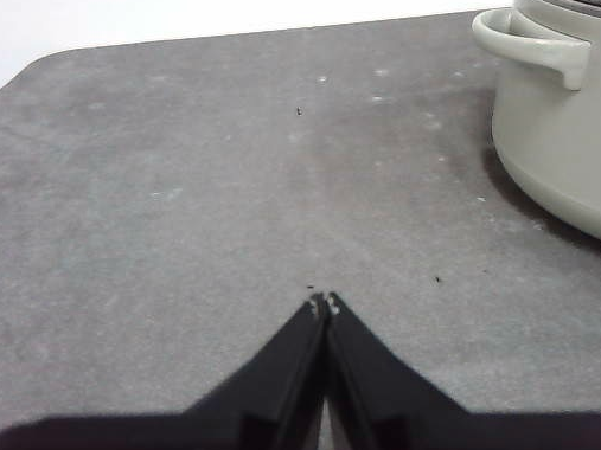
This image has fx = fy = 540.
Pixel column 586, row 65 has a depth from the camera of 25.4 centimetres.
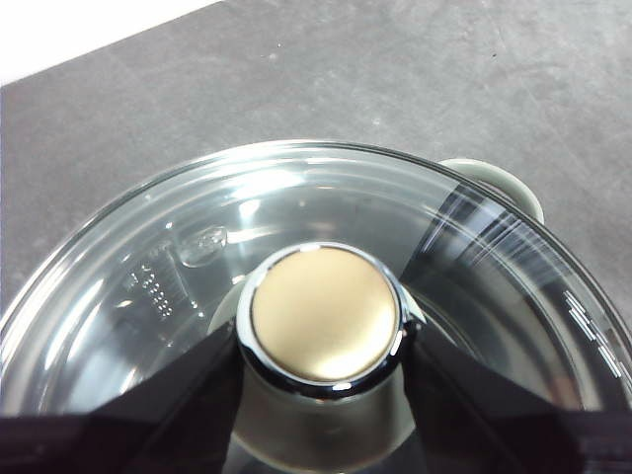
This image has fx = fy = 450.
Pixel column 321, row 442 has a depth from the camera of 11.0 centimetres.
